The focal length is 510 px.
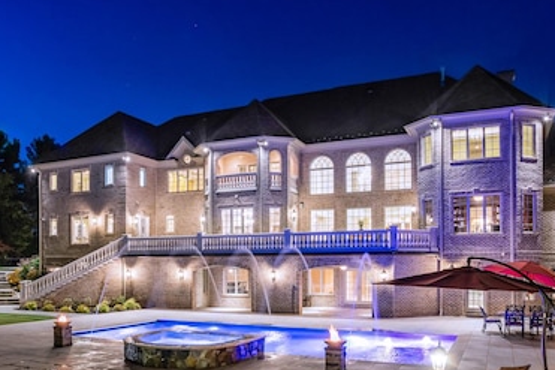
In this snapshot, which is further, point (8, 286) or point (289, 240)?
point (8, 286)

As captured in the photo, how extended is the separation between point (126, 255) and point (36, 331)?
9887 millimetres

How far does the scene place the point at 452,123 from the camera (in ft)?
80.0

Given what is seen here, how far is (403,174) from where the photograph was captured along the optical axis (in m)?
27.7

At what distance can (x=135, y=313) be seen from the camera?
77.6 feet

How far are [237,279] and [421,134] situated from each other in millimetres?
12121

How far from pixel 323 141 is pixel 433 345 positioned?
50.5 ft

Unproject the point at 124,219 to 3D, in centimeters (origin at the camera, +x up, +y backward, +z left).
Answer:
(-211, -3047, 932)

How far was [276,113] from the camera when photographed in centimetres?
3379

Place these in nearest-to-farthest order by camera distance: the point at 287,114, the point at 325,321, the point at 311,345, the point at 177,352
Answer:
the point at 177,352
the point at 311,345
the point at 325,321
the point at 287,114

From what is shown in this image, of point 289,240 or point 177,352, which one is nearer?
point 177,352

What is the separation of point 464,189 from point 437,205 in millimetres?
1382

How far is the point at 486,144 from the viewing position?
23937mm

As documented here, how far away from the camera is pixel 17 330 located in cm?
1787

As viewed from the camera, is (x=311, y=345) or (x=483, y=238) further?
(x=483, y=238)

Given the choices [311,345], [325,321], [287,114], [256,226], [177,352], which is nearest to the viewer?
[177,352]

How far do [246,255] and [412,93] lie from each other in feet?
45.2

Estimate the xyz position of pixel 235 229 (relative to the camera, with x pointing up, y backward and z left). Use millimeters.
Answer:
(-2594, -29030, 2433)

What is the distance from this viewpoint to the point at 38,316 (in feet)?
72.0

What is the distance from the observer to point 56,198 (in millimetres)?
33651

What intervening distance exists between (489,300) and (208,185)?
15754mm

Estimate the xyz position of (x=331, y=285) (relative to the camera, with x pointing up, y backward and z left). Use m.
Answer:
(-5.43, -27.47, -2.87)

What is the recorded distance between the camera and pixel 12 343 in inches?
591
